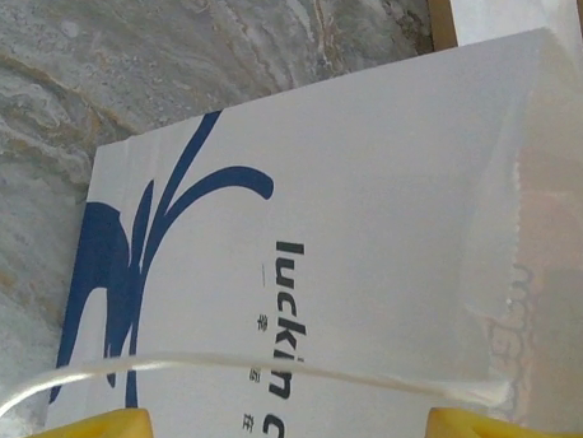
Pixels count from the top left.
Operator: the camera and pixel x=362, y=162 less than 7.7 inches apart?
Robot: yes
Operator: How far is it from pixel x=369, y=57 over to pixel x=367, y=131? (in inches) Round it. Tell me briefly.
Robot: Estimated: 14 inches.
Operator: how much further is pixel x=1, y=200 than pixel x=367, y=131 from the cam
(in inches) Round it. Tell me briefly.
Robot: 7 inches behind.
